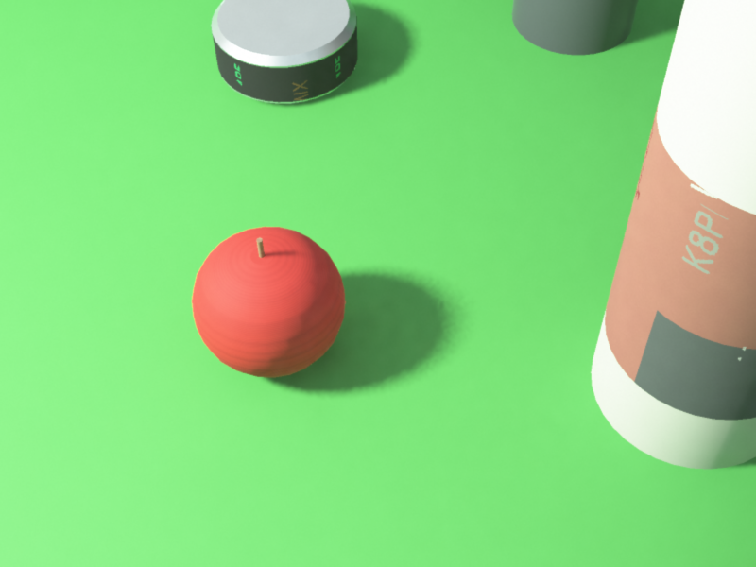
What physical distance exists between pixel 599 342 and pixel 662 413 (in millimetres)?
47

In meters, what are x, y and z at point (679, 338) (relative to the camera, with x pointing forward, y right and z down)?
(0.382, 0.113, 0.021)

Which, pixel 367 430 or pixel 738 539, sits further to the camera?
pixel 367 430

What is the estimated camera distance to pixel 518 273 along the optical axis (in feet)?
1.674

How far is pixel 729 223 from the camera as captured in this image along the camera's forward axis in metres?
0.331

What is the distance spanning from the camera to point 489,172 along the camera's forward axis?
556mm

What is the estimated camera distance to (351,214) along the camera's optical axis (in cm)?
53.8

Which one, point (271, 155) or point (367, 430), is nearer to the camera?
point (367, 430)

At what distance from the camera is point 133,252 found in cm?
52.3

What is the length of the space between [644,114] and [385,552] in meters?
0.306

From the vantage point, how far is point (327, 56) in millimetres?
574

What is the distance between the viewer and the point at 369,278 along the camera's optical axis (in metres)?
0.510

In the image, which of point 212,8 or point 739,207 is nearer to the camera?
point 739,207

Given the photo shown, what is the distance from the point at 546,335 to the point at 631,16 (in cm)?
24.0

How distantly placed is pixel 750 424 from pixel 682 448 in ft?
0.101

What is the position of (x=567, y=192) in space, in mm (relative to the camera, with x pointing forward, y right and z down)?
(546, 102, -49)

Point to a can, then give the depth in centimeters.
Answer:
[285, 47], 57.2 centimeters

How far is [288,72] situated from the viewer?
1.875 ft
